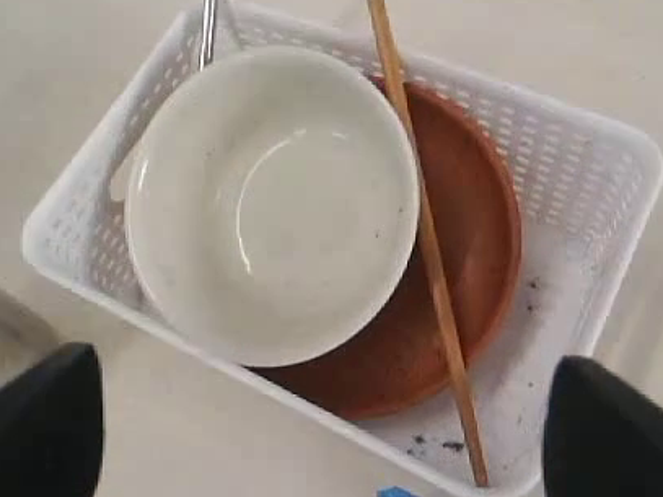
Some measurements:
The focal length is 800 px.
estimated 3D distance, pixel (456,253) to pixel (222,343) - 10.2 cm
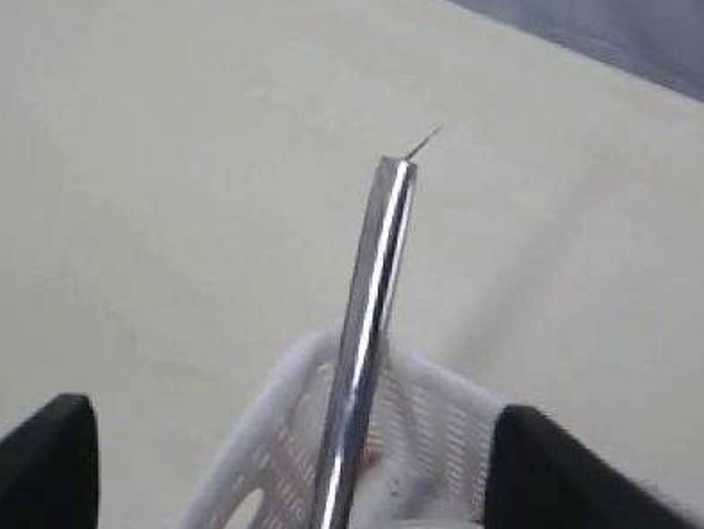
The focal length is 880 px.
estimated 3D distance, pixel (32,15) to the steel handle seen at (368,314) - 28.2 cm
